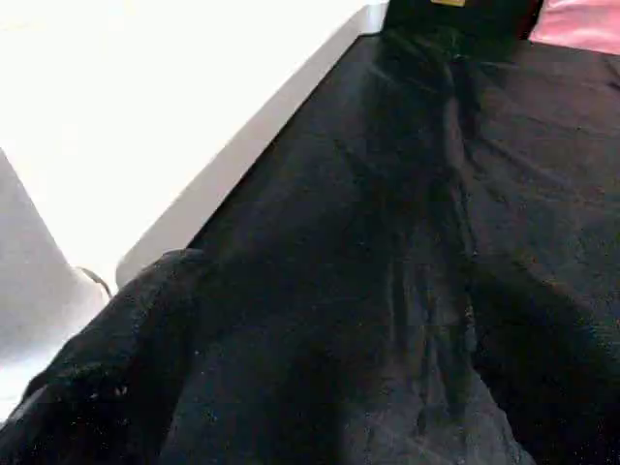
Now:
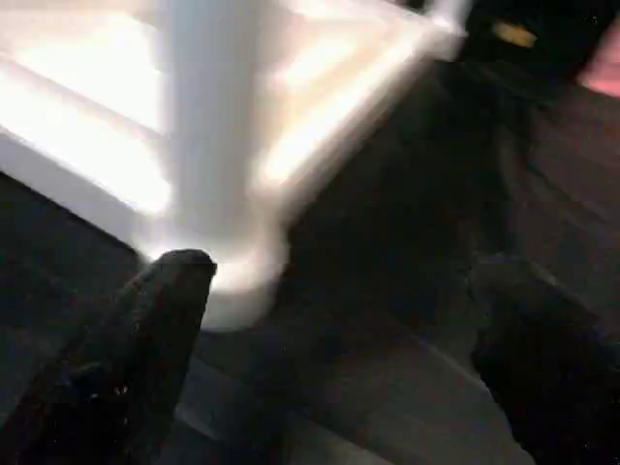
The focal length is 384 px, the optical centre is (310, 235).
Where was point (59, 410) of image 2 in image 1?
on the gripper
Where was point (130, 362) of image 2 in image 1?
on the gripper
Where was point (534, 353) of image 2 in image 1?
on the gripper
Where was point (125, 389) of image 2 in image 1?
on the gripper
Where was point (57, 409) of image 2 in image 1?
on the gripper
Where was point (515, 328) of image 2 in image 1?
on the gripper
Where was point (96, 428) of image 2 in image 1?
on the gripper
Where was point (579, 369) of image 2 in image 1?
on the gripper
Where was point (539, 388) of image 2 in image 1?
on the gripper
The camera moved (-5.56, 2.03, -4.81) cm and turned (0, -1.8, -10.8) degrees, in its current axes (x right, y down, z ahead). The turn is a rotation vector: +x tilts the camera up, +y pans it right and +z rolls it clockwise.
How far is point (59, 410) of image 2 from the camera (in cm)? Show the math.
Same point in image 1: it moves with the camera, so can't triangulate
Depth: about 5.3 cm
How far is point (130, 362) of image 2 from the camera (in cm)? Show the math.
Same point in image 1: it moves with the camera, so can't triangulate
Depth: about 6.2 cm
